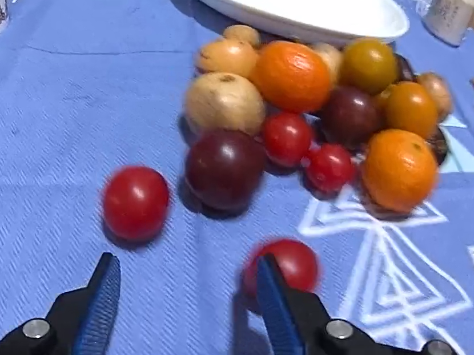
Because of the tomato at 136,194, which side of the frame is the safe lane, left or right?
right
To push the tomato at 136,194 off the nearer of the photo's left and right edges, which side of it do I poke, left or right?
right
